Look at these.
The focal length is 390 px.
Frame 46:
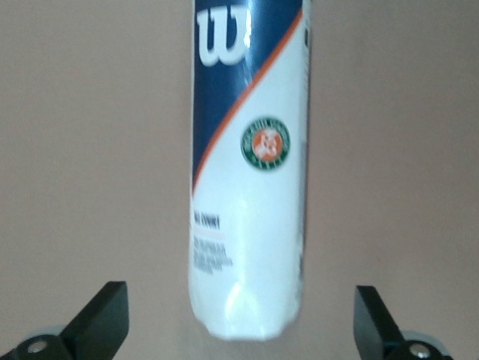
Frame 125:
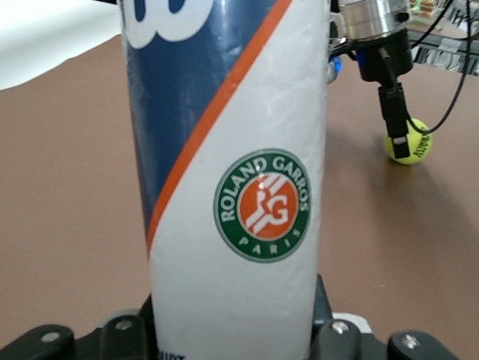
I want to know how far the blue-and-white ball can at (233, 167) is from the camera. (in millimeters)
around 104mm
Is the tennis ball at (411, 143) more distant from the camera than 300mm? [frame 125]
yep
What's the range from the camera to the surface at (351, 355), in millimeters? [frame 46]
around 300mm
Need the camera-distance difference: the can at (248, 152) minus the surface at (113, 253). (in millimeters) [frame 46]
around -92mm
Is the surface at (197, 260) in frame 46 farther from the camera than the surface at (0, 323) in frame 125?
nope
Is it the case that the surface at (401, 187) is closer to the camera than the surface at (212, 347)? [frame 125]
nope
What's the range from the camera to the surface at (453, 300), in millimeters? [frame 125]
around 363mm
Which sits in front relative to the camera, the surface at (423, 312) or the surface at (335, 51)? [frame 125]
the surface at (423, 312)
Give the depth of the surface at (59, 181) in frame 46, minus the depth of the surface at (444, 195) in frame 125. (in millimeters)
-213mm
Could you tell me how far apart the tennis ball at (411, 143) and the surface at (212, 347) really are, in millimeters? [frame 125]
around 503mm
